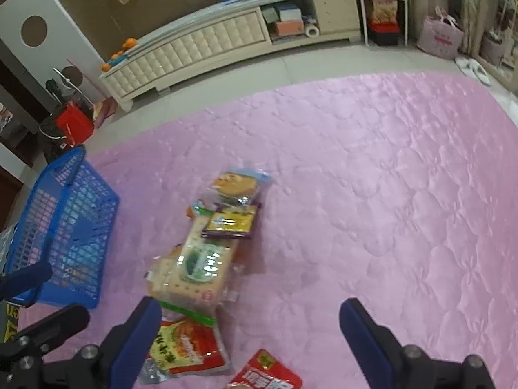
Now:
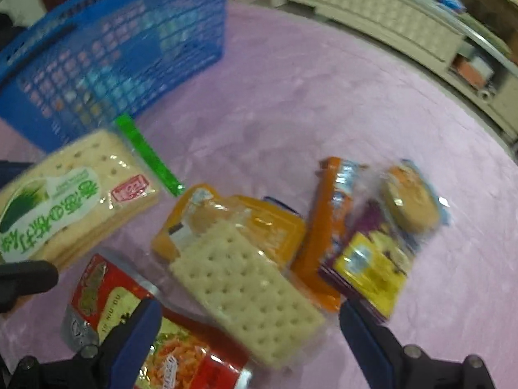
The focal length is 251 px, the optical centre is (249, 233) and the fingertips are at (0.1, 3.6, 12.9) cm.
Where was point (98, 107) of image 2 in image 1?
[85, 268]
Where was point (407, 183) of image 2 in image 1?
[224, 182]
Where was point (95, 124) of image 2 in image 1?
[89, 277]
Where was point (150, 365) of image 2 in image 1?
[178, 347]
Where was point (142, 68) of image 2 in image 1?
[89, 235]
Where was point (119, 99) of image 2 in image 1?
[91, 258]
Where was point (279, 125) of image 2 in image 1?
[166, 212]
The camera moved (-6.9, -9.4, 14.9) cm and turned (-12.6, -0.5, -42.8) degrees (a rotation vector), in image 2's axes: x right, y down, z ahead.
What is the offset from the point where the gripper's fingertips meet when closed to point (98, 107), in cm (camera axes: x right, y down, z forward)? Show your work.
In image 1: (85, 268)
Lens distortion: too large to triangulate
Depth ≈ 16.7 cm
Right of the camera ≈ -13.1 cm
Down from the camera ≈ -10.8 cm
Offset = (right, down, depth) - fingertips = (-13.1, -10.8, 16.7) - (0.1, 3.6, 12.9) = (-13.2, -14.4, 3.8) cm
Between the fingers? no
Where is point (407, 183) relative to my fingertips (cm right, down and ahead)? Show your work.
In image 1: (224, 182)
Lens distortion: too large to triangulate
Depth ≈ 16.0 cm
Right of the camera ≈ 12.0 cm
Down from the camera ≈ -3.8 cm
Offset = (right, down, depth) - fingertips = (12.0, -3.8, 16.0) - (0.1, 3.6, 12.9) = (11.9, -7.4, 3.1) cm
Between the fingers? no
